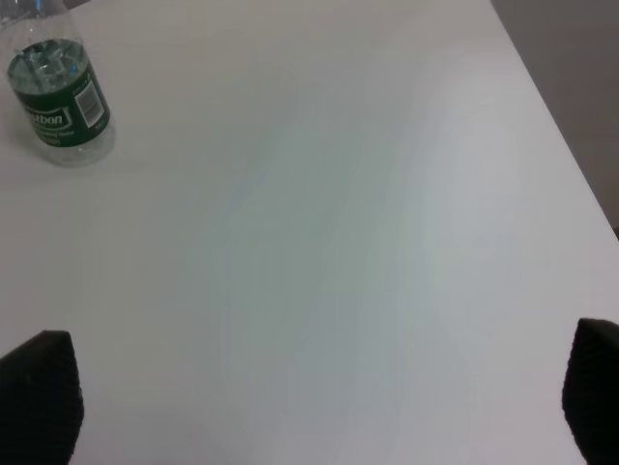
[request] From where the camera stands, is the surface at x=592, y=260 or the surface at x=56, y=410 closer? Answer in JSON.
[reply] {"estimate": "surface at x=56, y=410"}
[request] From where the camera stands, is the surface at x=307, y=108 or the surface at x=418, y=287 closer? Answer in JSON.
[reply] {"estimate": "surface at x=418, y=287"}
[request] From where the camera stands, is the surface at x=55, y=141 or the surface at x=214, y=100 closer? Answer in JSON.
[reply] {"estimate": "surface at x=55, y=141"}
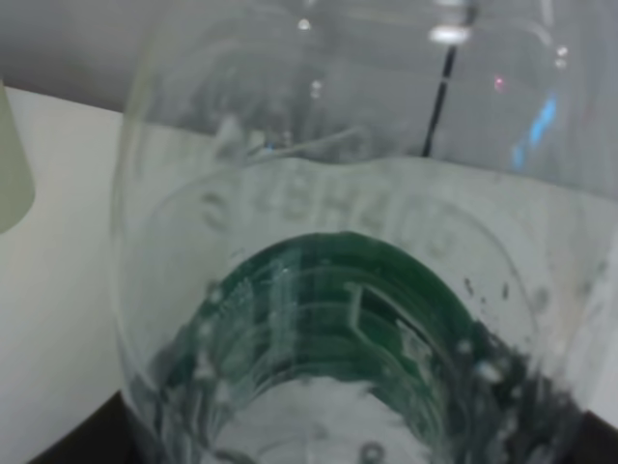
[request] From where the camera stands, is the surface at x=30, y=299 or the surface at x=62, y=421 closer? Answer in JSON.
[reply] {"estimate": "surface at x=62, y=421"}
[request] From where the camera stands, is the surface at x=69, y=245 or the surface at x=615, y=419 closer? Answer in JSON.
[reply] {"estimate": "surface at x=615, y=419"}
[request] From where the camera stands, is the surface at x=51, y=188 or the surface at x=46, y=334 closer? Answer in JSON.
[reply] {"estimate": "surface at x=46, y=334"}
